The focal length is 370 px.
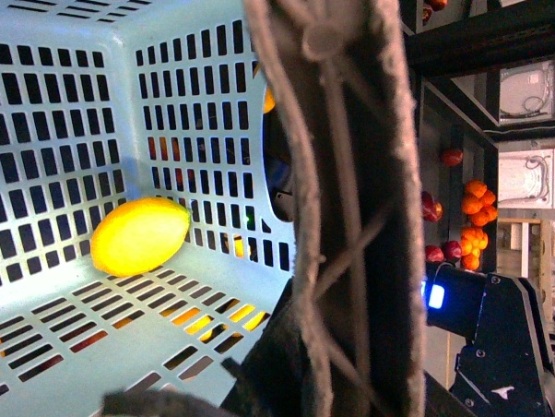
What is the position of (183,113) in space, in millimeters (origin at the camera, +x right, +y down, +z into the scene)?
(-77, -78, 302)

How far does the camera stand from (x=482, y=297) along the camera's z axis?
0.800 feet

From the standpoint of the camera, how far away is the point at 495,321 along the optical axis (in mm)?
231

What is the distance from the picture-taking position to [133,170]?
0.34m

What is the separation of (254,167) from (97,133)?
14.2cm

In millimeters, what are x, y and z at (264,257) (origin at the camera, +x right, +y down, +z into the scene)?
(-11, 40, 301)

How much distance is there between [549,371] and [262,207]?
21.2cm

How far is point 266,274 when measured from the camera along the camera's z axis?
11.85 inches

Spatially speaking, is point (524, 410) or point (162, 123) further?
point (162, 123)

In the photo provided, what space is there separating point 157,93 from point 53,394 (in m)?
0.23

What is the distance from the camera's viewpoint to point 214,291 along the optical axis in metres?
0.30

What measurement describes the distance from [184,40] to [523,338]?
305 millimetres

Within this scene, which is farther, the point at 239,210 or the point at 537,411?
the point at 239,210

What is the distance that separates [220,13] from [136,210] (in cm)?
16.5

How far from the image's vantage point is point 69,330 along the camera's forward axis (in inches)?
10.13

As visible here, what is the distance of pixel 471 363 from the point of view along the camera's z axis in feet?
0.75

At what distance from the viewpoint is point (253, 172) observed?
28.2 cm

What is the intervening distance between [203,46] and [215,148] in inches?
3.00

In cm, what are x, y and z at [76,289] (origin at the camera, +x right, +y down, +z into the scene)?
(-16.8, 6.7, 30.6)

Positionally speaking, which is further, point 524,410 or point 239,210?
point 239,210

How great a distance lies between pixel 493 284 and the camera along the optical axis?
242mm
